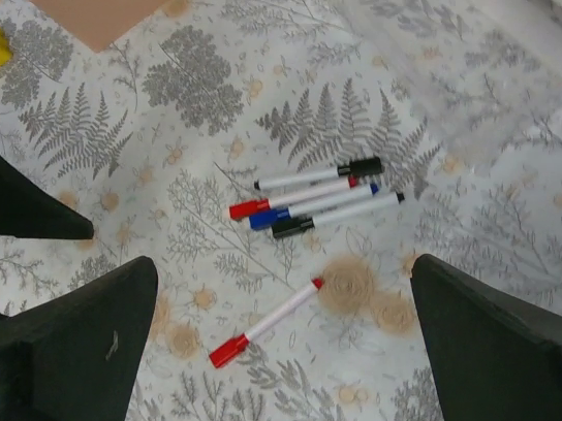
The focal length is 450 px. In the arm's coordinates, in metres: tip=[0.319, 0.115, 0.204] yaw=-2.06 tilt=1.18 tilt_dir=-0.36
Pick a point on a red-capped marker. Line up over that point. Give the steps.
Red-capped marker: pixel (235, 346)
Spot straight below the gripper: (367, 304)
Gap right in the image ≈ -0.101 m
Gap up in the image ≈ -0.029 m
Image right, in the arm's axes = (cos(yaw), sin(yaw)) = (cos(-2.06), sin(-2.06)) = (-0.470, -0.883)
Image up, in the arm's axes = (-sin(yaw), cos(yaw)) = (0.883, -0.470)
Move = gap right × image right + gap up × image up = -0.101 × (-0.470, -0.883) + (-0.029) × (0.883, -0.470) = (0.022, 0.103) m
Target = tip + move = (0.319, 0.115) + (0.022, 0.103) = (0.341, 0.218) m
Distance to move = √(0.022² + 0.103²) = 0.105 m
Lined up to begin with (within 0.02 m)? 0.105 ≥ 0.02, so no
